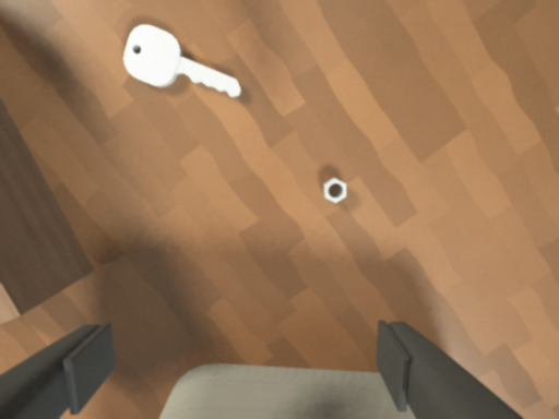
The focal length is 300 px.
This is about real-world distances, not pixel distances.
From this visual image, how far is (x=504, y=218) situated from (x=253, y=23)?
0.483ft

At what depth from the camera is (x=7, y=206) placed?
0.117 metres

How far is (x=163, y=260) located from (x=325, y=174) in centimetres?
8.9

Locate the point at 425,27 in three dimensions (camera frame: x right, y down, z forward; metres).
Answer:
(0.063, -0.079, 0.131)

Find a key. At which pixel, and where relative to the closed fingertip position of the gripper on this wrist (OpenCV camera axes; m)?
(168,61), offset (-0.038, -0.102, 0.043)

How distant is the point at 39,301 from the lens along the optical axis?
0.377ft

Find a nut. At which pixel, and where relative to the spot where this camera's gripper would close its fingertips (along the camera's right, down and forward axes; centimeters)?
(342, 190), offset (3.9, -4.7, 5.3)

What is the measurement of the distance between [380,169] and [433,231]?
0.041 m

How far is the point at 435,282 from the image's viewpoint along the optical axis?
0.151 meters

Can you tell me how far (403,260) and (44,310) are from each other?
182 mm

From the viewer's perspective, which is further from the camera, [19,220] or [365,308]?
[365,308]

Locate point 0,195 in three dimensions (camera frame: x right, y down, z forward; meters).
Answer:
(-0.108, -0.005, 0.117)

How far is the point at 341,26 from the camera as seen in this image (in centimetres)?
13.1

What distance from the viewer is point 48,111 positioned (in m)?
0.136

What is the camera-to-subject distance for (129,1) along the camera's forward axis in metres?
0.129

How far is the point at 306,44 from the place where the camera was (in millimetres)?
132

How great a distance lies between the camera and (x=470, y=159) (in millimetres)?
140
